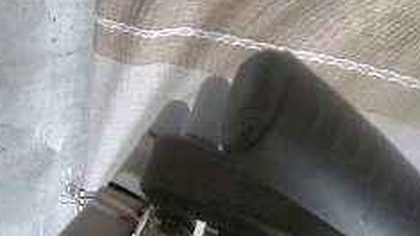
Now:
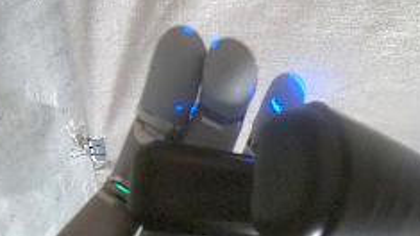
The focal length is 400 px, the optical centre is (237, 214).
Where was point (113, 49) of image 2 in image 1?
[128, 116]
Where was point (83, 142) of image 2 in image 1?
[75, 190]
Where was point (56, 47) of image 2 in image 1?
[74, 101]
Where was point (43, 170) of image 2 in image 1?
[28, 208]
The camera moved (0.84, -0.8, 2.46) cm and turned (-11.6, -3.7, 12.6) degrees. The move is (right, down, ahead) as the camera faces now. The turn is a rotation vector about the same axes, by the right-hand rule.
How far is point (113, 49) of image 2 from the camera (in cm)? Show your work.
Match in image 1: (128, 116)
Lens distortion: small, but non-square pixels can throw off triangulation
Depth ≈ 66.0 cm
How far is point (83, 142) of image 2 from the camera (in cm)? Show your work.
Match in image 1: (75, 190)
Lens distortion: small, but non-square pixels can throw off triangulation
Depth ≈ 81.6 cm
